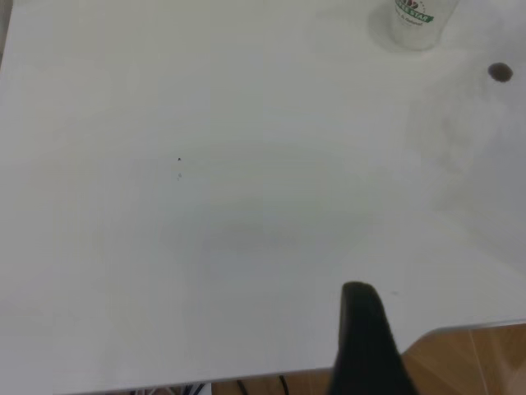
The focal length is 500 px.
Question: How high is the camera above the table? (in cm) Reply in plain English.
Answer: It's 46.8 centimetres up.

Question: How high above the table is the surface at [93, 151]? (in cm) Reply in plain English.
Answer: It's 0.0 centimetres up.

